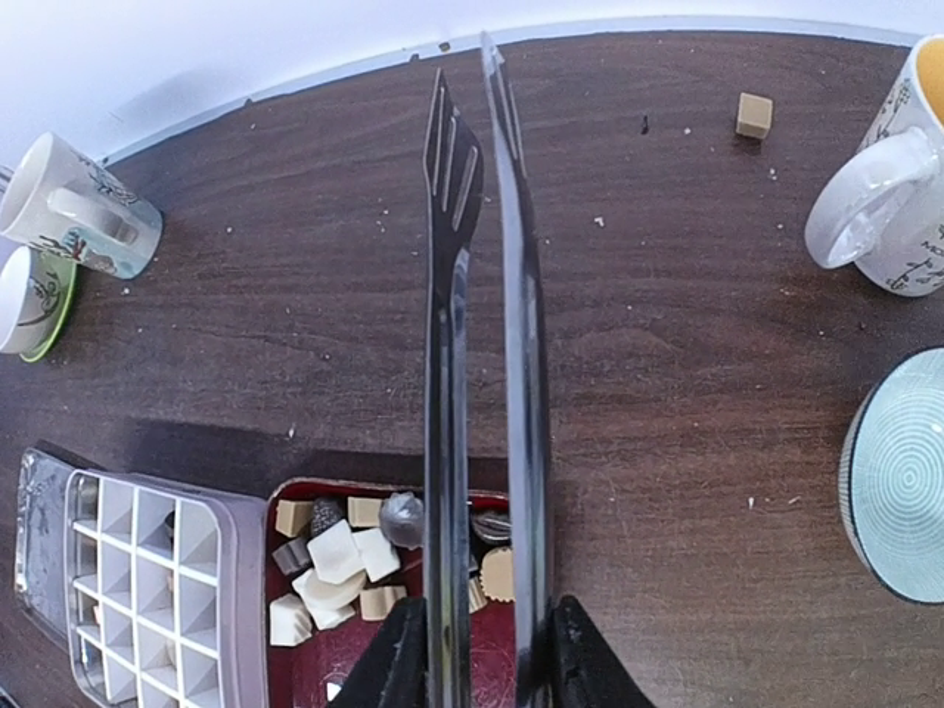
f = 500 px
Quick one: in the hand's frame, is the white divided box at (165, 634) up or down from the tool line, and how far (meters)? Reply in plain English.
The up/down offset of the white divided box at (165, 634) from the tool axis, in the gripper frame, is 0.167 m down.
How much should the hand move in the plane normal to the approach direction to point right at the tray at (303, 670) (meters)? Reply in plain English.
To center the tray at (303, 670) on the tool axis, the gripper moves 0.111 m to the left and 0.196 m down.
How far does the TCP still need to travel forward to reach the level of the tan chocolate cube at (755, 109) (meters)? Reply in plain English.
The forward offset of the tan chocolate cube at (755, 109) from the gripper's fingertips along the gripper's pointing direction is 0.220 m.
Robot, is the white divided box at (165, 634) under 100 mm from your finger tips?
nope
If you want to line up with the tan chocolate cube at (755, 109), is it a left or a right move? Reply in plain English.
In this image, the tan chocolate cube at (755, 109) sits on the gripper's right.
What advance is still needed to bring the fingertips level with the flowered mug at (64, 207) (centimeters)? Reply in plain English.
Along where the gripper points, the separation between its tips and the flowered mug at (64, 207) is 21.3 cm.
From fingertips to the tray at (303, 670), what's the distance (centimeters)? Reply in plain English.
The Euclidean distance from the gripper fingertips to the tray at (303, 670) is 24.2 cm.
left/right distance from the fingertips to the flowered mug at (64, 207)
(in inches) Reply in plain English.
The lateral offset of the flowered mug at (64, 207) from the gripper fingertips is 11.6 in to the left.
